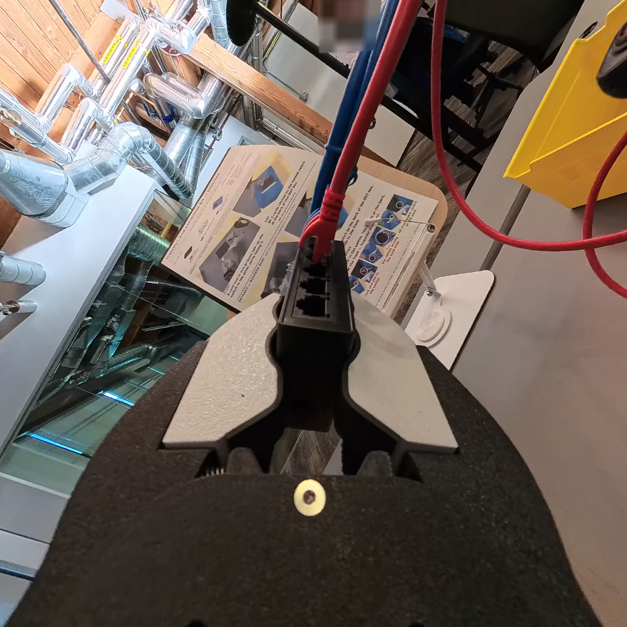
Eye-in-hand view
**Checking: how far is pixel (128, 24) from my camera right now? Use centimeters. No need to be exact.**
221 cm.

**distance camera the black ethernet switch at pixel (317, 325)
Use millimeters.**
81 mm.

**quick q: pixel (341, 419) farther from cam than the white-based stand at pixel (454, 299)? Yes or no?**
No.

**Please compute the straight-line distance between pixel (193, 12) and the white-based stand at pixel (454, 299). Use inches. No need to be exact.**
145 in.

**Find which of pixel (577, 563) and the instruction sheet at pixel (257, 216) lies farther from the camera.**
The instruction sheet at pixel (257, 216).

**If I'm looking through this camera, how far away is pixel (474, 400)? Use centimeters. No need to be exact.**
7 cm.

